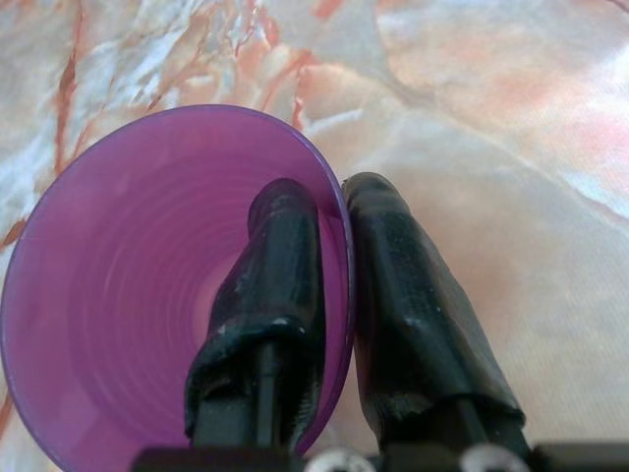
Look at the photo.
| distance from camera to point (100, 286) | 0.118 meters |
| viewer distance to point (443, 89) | 0.173 meters |
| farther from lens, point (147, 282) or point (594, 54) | Point (594, 54) |
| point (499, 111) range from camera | 0.158 meters |
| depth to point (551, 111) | 0.150 meters |
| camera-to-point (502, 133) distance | 0.153 meters |
